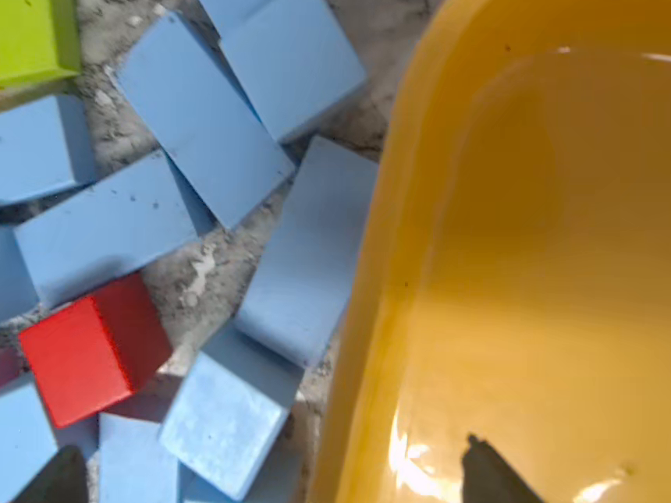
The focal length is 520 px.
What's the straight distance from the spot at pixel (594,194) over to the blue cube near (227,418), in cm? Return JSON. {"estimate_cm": 11.7}
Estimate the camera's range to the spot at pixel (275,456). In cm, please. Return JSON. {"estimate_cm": 17.9}
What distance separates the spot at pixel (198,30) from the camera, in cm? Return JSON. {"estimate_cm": 16.6}
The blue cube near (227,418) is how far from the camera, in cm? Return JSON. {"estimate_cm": 15.2}
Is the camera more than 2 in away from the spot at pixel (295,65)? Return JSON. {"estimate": true}
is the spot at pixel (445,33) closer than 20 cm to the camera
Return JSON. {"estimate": true}
